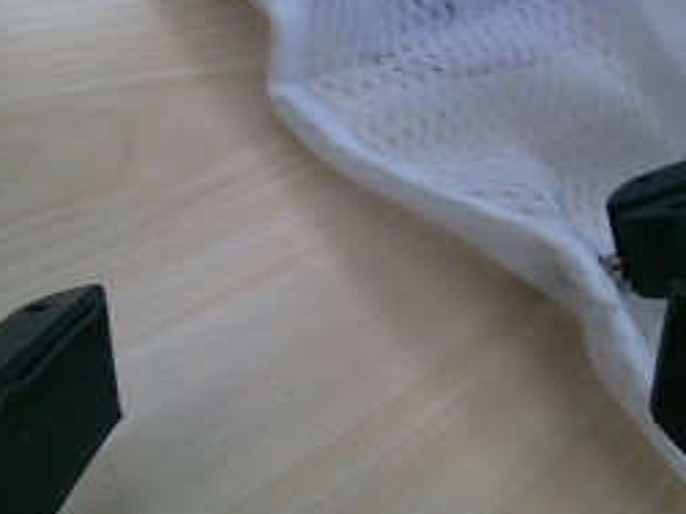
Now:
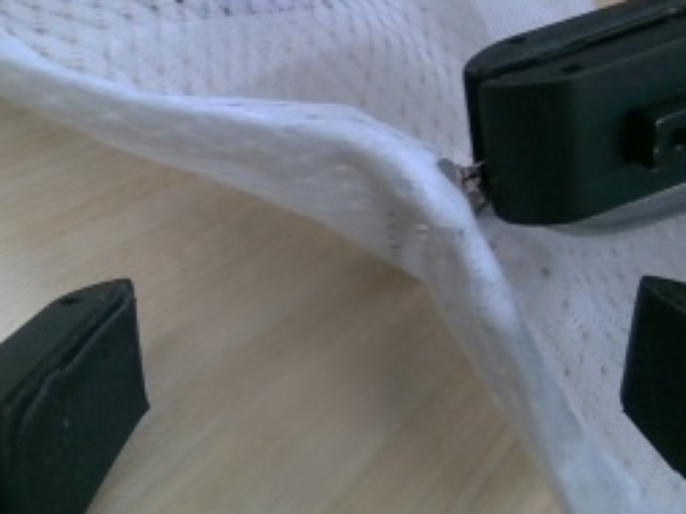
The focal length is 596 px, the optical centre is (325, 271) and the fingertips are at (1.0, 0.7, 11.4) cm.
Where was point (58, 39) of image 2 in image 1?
[359, 105]
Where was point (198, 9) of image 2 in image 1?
[451, 75]
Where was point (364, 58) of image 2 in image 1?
[573, 101]
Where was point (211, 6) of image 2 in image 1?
[460, 72]
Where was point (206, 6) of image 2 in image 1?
[456, 72]
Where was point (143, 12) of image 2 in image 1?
[414, 80]
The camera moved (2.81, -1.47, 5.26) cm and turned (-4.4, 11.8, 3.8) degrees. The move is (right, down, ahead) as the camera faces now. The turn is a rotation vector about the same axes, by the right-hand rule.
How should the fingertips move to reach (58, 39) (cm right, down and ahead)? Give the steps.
Same point in image 1: (359, 105)
Lens distortion: small
Corrected for the turn = (359, 105) rotated by (4.4, -11.8, -3.8) degrees = (222, 54)
Shift in x = 222 - 58 = 164 px
Pixels from centre = 222 - 325 = -103 px
Depth = (focal length · move right - pixels from centre · move ahead) / shift = (596 · 2.81 - (-103) · 5.26) / 164 = (1674.76 - (-541.78)) / 164 = 2216.54 / 164 = 13.5 cm
Right of the camera = (x - centre x) · depth / focal length = (58 - 325) · 13.5 / 596 = -6.0 cm
Down from the camera = (y - centre y) · depth / focal length = (39 - 271) · 13.5 / 596 = -5.3 cm
Offset = (right, down, depth) - fingertips = (-6.0, -5.3, 13.5) - (1.0, 0.7, 11.4) = (-7.0, -6.0, 2.1) cm
Between the fingers? no
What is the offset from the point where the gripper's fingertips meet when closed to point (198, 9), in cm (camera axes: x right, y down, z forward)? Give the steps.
Same point in image 1: (451, 75)
Lens distortion: small
Corrected for the turn = (451, 75) rotated by (4.4, -11.8, -3.8) degrees = (313, 23)
Shift in x = 313 - 198 = 115 px
Pixels from centre = 313 - 325 = -12 px
Depth = (focal length · move right - pixels from centre · move ahead) / shift = (596 · 2.81 - (-12) · 5.26) / 115 = (1674.76 - (-63.12)) / 115 = 1737.88 / 115 = 15.1 cm
Right of the camera = (x - centre x) · depth / focal length = (198 - 325) · 15.1 / 596 = -3.2 cm
Down from the camera = (y - centre y) · depth / focal length = (9 - 271) · 15.1 / 596 = -6.6 cm
Offset = (right, down, depth) - fingertips = (-3.2, -6.6, 15.1) - (1.0, 0.7, 11.4) = (-4.2, -7.3, 3.7) cm
Between the fingers? no
